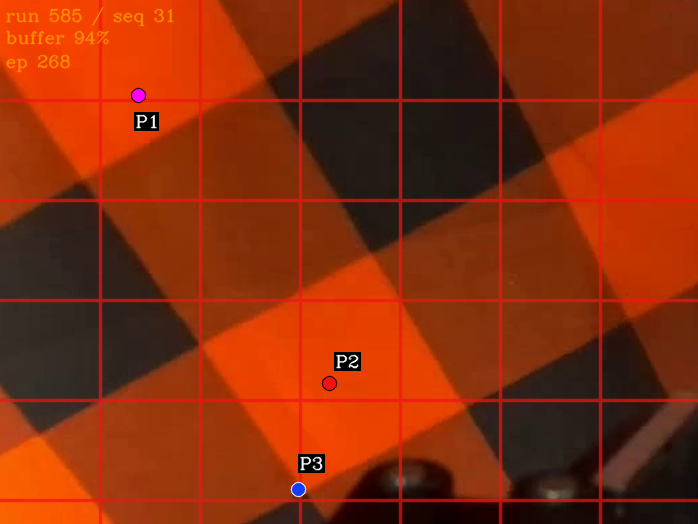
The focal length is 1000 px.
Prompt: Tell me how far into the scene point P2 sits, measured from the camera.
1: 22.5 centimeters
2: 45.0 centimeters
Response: 1

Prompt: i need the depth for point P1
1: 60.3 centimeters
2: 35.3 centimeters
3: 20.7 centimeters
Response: 3

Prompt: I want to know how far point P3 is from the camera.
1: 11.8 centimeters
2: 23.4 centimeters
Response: 2

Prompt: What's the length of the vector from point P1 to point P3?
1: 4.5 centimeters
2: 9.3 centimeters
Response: 2

